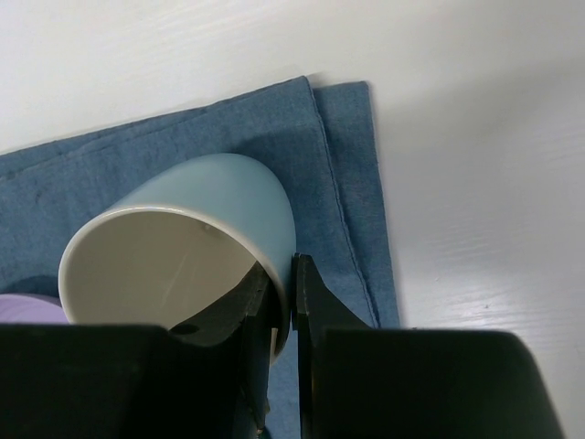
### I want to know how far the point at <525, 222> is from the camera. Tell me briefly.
Around 201 millimeters.

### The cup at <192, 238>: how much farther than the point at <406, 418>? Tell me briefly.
168 millimeters behind.

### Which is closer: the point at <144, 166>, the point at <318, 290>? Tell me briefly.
The point at <318, 290>.

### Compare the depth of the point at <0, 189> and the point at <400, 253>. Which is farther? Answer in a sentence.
The point at <0, 189> is further away.

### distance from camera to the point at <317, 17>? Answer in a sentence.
Its depth is about 198 millimeters.

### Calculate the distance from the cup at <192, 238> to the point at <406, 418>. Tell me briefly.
Around 181 millimeters, point to point.

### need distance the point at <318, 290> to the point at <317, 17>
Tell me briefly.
162 millimeters

